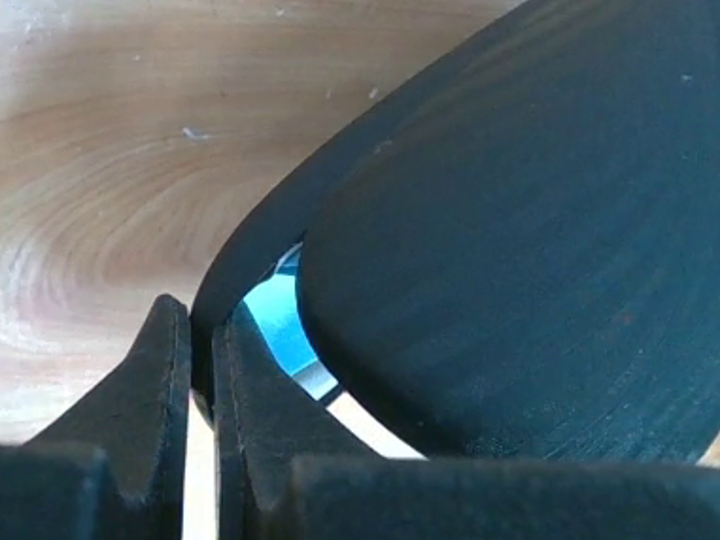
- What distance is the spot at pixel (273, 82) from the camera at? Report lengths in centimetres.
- The depth of the spot at pixel (273, 82) is 18.6 centimetres.
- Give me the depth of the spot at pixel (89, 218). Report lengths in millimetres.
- Seen from the camera, the spot at pixel (89, 218) lies at a depth of 166 millimetres.
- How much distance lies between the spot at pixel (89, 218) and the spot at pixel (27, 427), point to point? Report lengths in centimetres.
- The distance separating the spot at pixel (89, 218) and the spot at pixel (27, 427) is roughly 5.0 centimetres.
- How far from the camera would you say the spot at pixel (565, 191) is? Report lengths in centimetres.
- From the lens, the spot at pixel (565, 191) is about 12.2 centimetres away.
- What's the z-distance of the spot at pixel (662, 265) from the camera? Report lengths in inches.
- The spot at pixel (662, 265) lies at roughly 4.7 inches from the camera.
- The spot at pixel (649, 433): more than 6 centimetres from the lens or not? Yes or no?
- yes
